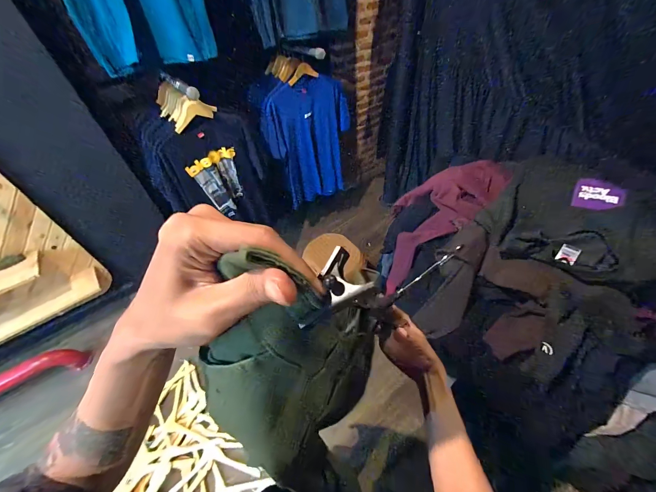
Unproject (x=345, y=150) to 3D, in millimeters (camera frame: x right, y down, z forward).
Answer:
(141, -782, 2266)

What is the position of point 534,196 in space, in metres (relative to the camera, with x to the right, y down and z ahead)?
(0.517, -0.124, 0.696)

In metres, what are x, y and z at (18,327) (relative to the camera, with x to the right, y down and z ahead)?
(-1.746, 0.461, 1.557)

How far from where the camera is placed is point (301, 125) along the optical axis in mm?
1591

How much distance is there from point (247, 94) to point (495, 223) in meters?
1.196

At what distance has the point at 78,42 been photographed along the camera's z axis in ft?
3.577

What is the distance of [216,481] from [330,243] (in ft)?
3.985

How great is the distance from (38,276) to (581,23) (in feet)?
8.335

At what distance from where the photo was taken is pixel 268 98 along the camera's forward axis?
1.400m

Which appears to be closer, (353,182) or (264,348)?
(264,348)

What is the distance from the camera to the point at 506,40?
114.7 cm

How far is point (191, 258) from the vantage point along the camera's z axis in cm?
14.5

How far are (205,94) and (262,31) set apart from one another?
355 mm

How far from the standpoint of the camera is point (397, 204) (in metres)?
1.057

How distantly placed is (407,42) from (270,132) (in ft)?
3.482

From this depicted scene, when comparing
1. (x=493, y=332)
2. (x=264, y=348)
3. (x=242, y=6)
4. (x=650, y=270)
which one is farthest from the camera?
(x=242, y=6)

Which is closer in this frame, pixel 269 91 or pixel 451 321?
pixel 451 321

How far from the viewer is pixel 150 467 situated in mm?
1231

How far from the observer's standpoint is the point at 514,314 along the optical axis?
2.410ft

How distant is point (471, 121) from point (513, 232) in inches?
37.56

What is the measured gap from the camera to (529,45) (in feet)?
3.545

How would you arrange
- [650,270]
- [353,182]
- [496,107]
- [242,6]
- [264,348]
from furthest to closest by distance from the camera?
1. [353,182]
2. [496,107]
3. [242,6]
4. [650,270]
5. [264,348]

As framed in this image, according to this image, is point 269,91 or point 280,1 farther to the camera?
point 269,91
